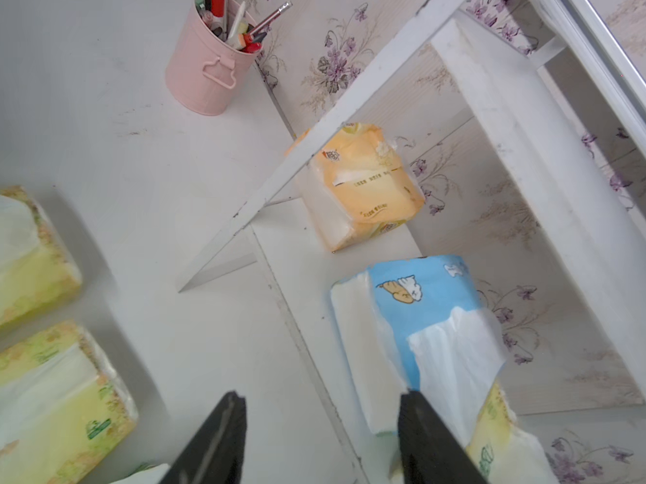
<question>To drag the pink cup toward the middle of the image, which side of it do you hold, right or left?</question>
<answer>right</answer>
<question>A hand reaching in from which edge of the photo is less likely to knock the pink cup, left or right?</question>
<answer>right</answer>
